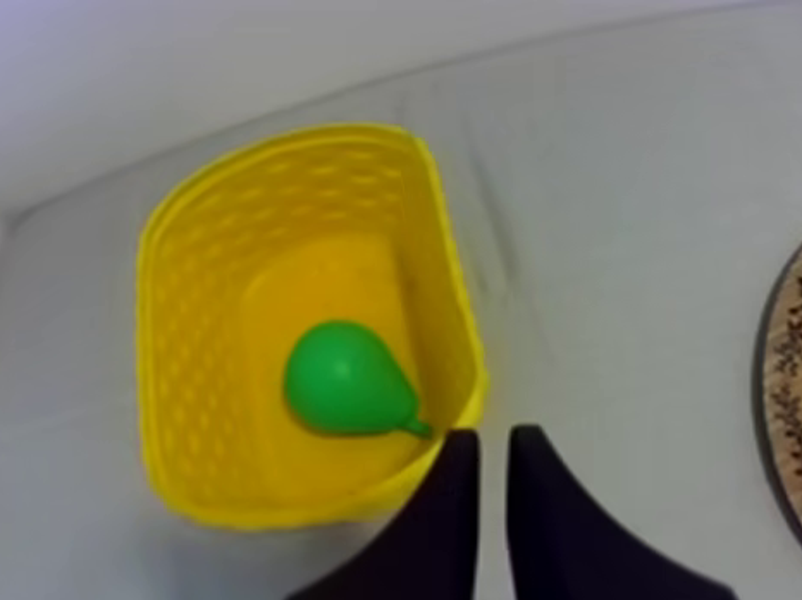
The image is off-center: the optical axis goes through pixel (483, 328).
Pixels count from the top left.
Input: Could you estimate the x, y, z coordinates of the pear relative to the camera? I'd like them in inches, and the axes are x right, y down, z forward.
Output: -3.1, 1.2, 15.1
